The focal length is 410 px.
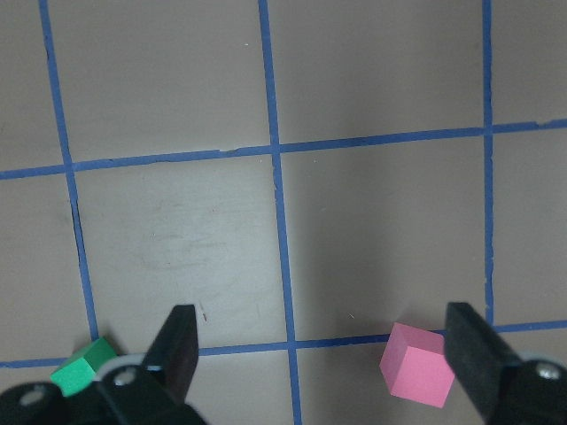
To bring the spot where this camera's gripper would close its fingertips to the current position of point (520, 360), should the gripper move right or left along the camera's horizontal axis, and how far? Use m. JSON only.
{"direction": "right", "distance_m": 0.049}

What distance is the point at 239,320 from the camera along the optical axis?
1.636 ft

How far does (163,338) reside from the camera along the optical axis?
0.119m

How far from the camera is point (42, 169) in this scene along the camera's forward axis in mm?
473

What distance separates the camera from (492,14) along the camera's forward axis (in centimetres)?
44.4

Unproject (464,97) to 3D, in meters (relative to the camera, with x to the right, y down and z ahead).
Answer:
(0.192, -0.125, 0.457)

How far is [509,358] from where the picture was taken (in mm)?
108

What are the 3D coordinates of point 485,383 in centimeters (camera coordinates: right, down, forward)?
(5.3, 4.7, 11.3)

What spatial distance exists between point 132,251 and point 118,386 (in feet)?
1.372

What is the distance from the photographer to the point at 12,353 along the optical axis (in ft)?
1.665

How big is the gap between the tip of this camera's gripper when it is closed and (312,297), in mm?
341

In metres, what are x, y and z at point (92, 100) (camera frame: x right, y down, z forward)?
(-0.221, -0.123, 0.461)

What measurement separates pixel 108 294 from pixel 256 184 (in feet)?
0.729

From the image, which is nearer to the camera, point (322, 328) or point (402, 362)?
point (402, 362)

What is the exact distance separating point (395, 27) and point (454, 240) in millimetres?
248

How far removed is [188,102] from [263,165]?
4.26 inches

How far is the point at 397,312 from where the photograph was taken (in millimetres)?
495

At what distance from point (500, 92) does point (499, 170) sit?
0.282ft

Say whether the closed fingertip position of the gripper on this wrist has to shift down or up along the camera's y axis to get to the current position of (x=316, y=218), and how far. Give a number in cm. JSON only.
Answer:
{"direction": "up", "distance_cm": 3.0}

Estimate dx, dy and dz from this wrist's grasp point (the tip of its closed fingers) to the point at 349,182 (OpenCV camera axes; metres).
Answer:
(0.055, -0.071, 0.313)

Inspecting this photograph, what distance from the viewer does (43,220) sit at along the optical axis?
482 millimetres

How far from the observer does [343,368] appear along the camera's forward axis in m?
0.506

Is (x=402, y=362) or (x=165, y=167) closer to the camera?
(x=402, y=362)

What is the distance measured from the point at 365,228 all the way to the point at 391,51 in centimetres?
19.8
